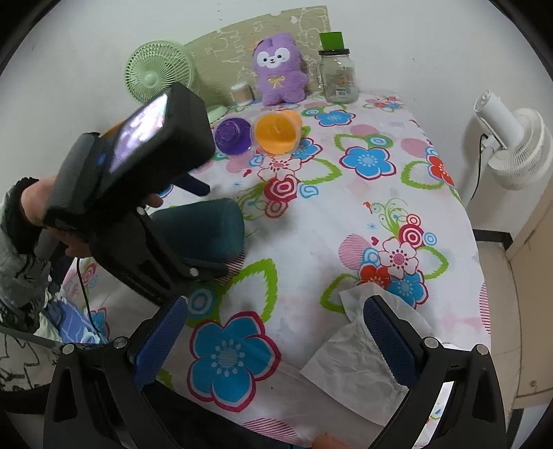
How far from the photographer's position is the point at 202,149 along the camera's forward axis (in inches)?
3.51

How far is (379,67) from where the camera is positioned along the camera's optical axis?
16.08 inches

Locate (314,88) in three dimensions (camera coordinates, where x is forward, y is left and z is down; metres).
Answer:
(0.516, -0.119, -0.441)

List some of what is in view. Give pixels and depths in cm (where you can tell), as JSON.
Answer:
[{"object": "white fan", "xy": [511, 138]}, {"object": "green fan", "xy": [155, 72], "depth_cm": 35.7}, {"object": "white tissue", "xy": [359, 359], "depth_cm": 13.2}]

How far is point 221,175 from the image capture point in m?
0.33

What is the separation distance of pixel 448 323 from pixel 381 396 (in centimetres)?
8.3

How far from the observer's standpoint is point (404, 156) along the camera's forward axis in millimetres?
259

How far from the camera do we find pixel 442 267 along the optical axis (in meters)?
0.15

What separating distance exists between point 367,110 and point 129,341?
1.716 feet

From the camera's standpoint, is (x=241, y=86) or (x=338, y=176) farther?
(x=241, y=86)

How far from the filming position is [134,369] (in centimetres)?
5.3

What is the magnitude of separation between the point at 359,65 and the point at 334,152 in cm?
41.5

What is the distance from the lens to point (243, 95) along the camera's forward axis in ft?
1.82

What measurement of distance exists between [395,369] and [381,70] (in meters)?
0.69

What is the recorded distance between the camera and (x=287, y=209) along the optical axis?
24.7 cm

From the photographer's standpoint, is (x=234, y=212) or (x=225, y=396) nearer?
(x=225, y=396)

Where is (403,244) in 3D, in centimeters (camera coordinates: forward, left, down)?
(18.1, -12.6, 0.8)
